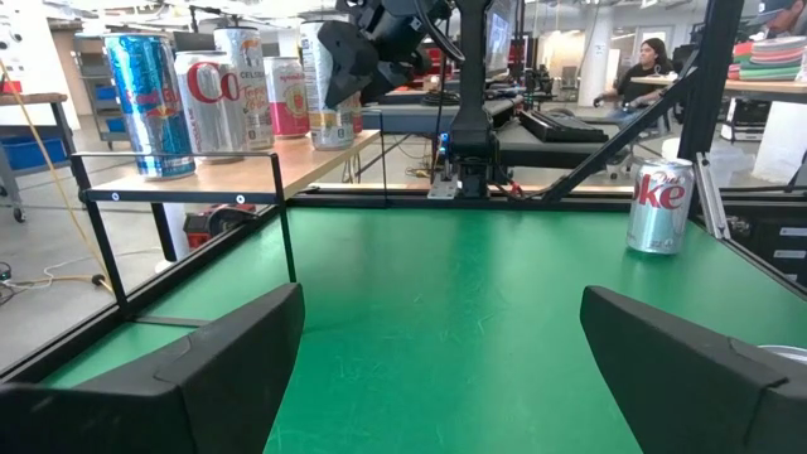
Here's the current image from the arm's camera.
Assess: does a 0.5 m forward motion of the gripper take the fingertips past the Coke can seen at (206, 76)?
yes
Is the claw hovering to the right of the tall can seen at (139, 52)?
yes
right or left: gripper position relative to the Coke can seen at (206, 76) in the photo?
right
